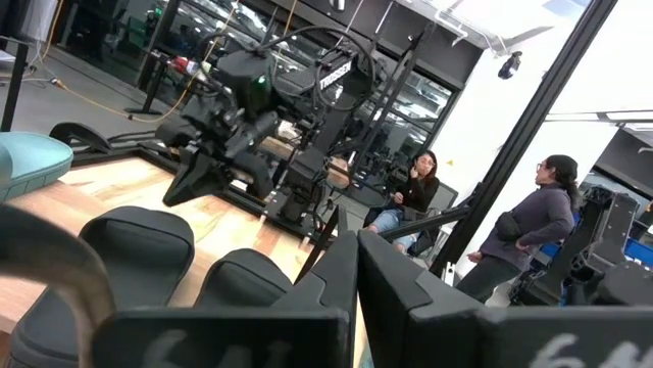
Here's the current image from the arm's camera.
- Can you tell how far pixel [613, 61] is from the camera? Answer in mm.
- Pixel [613, 61] sits about 3267mm away.
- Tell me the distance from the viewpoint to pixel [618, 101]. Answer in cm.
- About 326cm from the camera.
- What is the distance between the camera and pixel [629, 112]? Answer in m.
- It's roughly 3.19m from the lens.
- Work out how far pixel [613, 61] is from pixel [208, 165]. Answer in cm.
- The distance is about 431cm.
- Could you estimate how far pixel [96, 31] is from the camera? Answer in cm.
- Roughly 449cm from the viewpoint.
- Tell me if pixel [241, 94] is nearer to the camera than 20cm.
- No.
